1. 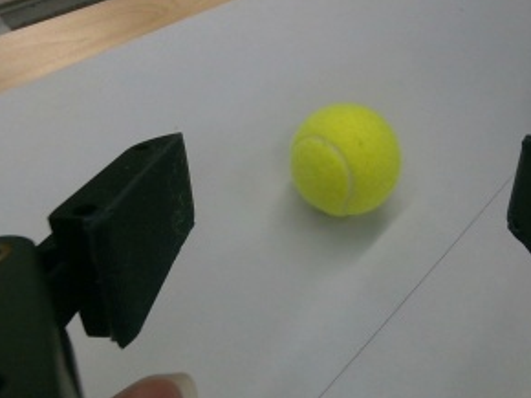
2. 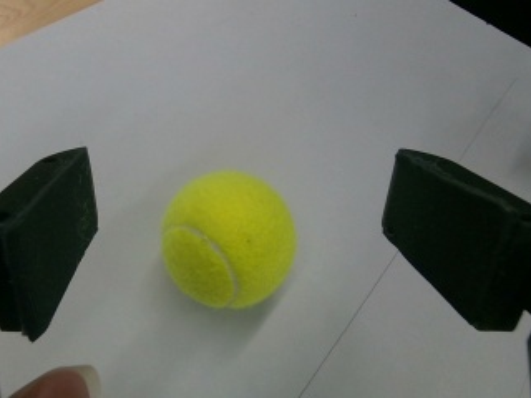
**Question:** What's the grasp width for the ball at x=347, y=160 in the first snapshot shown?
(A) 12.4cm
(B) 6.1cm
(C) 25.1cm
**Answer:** B

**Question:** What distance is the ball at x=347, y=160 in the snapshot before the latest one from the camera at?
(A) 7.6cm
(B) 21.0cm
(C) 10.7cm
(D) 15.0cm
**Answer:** B

